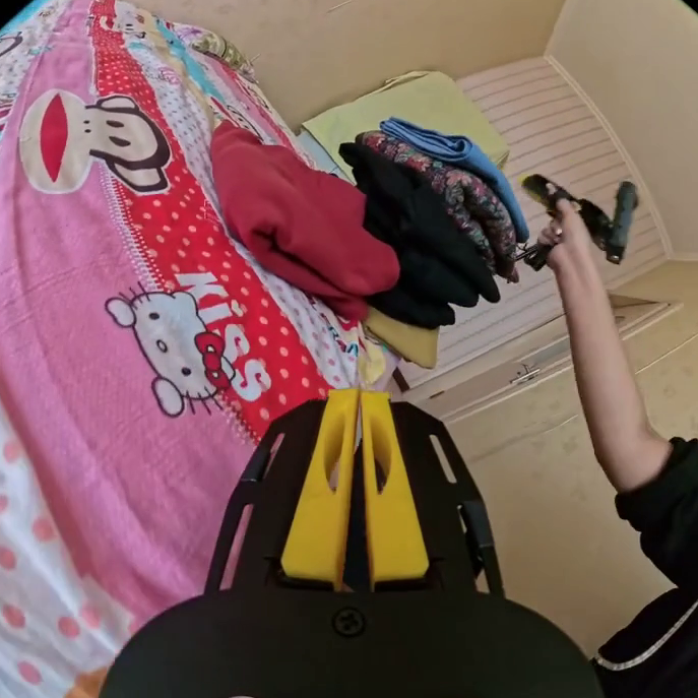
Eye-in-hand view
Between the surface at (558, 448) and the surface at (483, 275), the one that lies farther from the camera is the surface at (558, 448).
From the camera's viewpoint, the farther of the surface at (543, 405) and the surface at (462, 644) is the surface at (543, 405).
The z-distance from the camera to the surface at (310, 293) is 38 cm.
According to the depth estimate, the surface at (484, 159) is 40 cm from the camera.
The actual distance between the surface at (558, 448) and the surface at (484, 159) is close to 145 cm.
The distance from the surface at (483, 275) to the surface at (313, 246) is 35 cm.
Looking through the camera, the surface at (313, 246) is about 35 cm away.
